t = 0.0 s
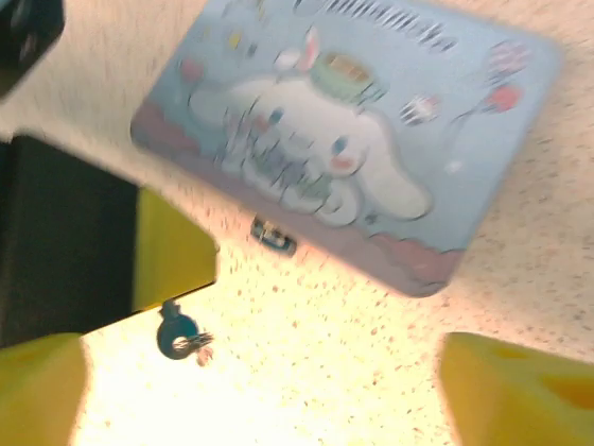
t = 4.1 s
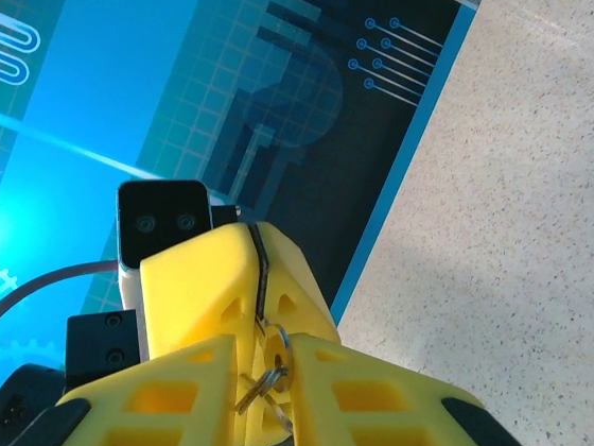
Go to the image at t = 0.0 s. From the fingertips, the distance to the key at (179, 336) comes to 51 mm.
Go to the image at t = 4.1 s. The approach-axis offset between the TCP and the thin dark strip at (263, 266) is 11 mm.
